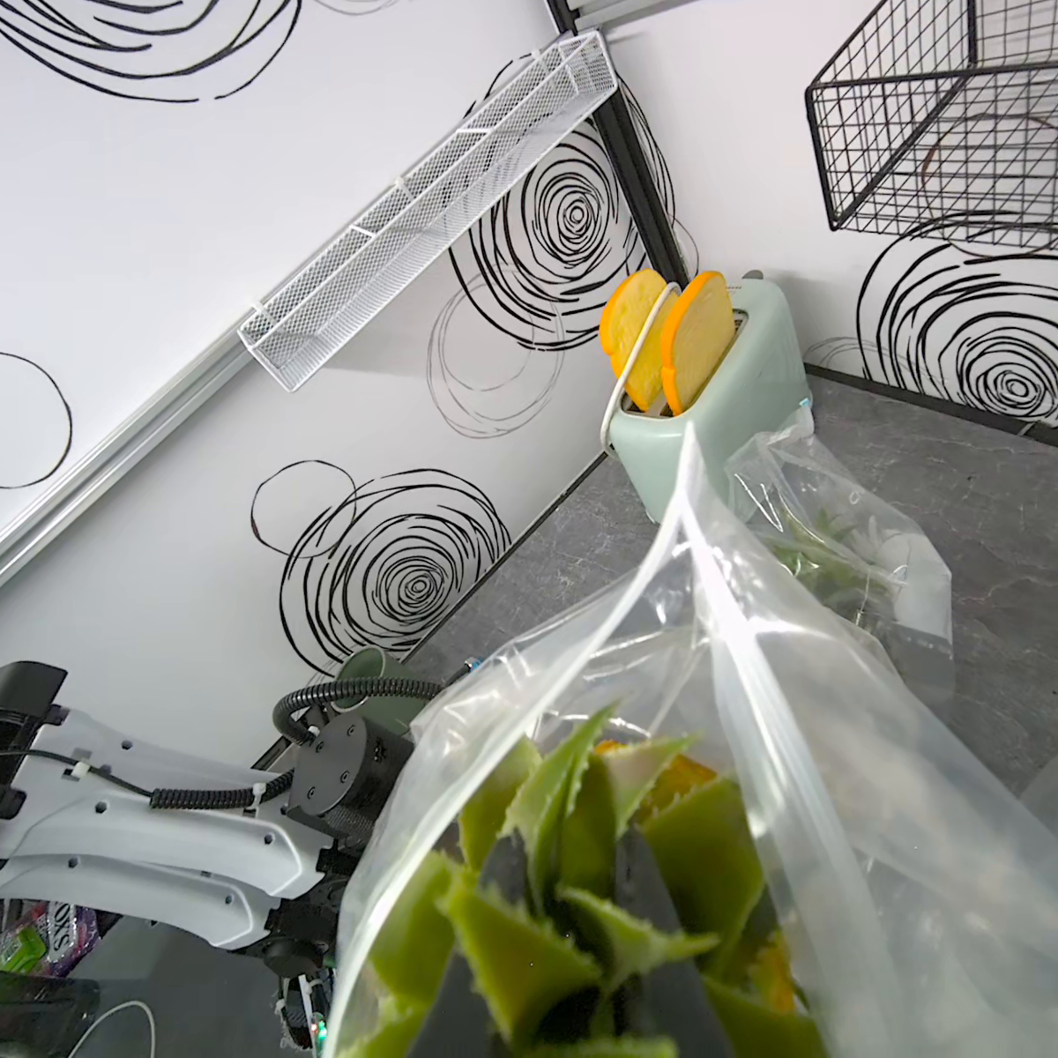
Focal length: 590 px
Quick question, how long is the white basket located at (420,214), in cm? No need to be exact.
46 cm

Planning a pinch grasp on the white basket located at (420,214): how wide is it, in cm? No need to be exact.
9 cm

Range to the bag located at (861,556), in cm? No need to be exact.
42 cm

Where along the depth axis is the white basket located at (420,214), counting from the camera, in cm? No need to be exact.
60 cm

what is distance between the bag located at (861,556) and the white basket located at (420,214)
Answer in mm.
512 mm

